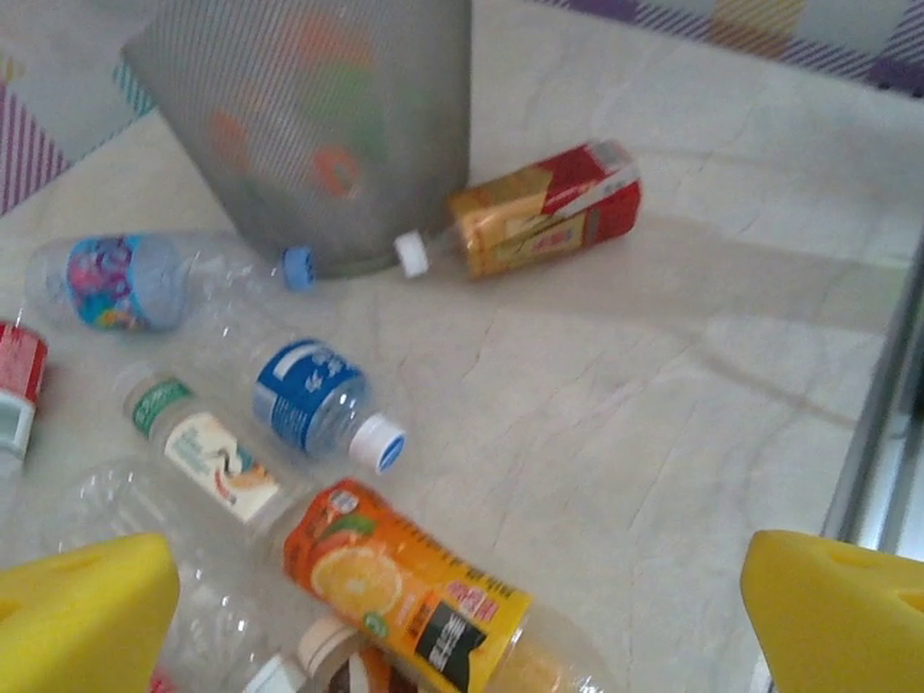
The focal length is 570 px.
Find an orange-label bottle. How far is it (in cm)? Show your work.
Location: (448, 617)
Endpoints: (301, 521), (502, 655)
Span in pixels = √((502 - 301)² + (655 - 521)²) = 242 px
True span ≈ 11.8 cm
Distance from the camera = focal length · true span / span in pixels = 570 · 11.8 / 242 = 27.8 cm
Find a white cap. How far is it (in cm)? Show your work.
Location: (377, 446)
Endpoints: (364, 464), (392, 422)
Span in pixels = √((392 - 364)² + (464 - 422)²) = 50 px
True span ≈ 2.9 cm
Distance from the camera = focal length · true span / span in pixels = 570 · 2.9 / 50 = 33.1 cm
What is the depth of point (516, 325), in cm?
41.8
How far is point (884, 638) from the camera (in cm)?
6.5
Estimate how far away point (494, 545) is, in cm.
33.6
